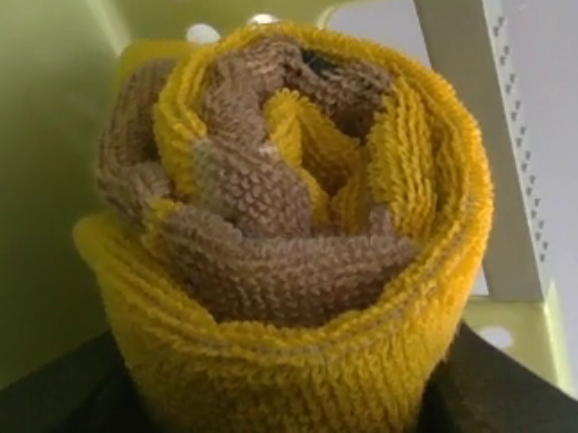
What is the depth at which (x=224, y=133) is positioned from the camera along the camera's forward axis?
0.307 feet

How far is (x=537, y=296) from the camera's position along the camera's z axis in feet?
0.589

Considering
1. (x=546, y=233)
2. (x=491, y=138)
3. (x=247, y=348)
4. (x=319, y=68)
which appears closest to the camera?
(x=247, y=348)

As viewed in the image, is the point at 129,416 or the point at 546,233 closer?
the point at 129,416

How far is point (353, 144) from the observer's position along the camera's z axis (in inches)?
3.95

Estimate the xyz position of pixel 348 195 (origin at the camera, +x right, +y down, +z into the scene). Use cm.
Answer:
(0.8, -0.3, 9.7)

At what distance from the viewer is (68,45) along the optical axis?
158 millimetres

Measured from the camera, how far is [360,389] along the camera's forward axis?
0.273ft

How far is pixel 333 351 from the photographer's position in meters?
0.080

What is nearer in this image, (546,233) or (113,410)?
(113,410)

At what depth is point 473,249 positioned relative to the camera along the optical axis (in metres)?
0.089

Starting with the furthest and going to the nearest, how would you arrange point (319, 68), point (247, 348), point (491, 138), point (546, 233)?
1. point (546, 233)
2. point (491, 138)
3. point (319, 68)
4. point (247, 348)

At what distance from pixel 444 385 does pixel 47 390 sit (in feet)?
0.148

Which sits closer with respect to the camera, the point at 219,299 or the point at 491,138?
the point at 219,299

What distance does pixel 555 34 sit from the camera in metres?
0.207

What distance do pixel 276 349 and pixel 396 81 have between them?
4.1 cm

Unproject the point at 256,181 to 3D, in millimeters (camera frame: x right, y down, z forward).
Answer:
(-4, -4, 89)

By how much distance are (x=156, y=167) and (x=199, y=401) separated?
2.9 centimetres

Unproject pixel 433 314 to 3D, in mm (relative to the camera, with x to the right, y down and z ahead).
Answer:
(16, 11, 86)

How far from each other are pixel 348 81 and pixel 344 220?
1.9 cm

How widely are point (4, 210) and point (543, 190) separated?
17.1 cm

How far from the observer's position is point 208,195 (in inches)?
3.57

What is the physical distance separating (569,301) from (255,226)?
0.737 feet
